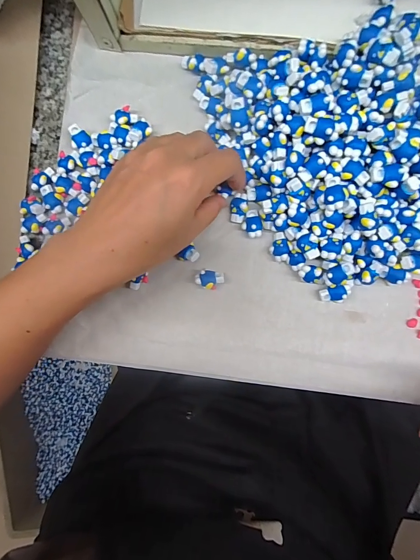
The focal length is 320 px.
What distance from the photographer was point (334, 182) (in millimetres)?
212

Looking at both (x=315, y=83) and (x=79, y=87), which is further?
(x=79, y=87)

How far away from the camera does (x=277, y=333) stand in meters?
0.246

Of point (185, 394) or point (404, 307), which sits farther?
point (185, 394)

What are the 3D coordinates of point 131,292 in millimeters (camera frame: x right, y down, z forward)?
(-63, 10, 255)

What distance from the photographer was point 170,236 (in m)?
0.190

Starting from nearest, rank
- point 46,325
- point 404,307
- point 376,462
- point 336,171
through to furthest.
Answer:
point 46,325 < point 336,171 < point 404,307 < point 376,462

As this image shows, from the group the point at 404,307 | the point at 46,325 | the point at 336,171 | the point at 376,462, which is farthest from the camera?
the point at 376,462

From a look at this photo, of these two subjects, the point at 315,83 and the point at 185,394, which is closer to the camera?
the point at 315,83

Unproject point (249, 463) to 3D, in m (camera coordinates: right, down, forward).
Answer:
(0.036, 0.169, 0.290)

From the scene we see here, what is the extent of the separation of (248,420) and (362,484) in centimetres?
12.3

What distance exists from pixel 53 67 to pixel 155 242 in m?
0.198

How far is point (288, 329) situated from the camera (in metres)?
0.246

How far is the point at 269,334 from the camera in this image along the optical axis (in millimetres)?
247

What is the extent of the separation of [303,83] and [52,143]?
20.0cm

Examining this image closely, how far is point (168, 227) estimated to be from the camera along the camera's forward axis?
0.186 m

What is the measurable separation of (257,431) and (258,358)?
113mm

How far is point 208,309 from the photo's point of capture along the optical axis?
0.254 m

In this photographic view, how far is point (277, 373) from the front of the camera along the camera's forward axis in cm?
24.6

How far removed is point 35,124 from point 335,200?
243 millimetres

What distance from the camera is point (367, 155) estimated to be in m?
0.220

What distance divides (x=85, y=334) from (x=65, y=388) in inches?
33.41

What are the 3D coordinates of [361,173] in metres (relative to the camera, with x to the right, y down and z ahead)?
(0.103, -0.073, 0.216)
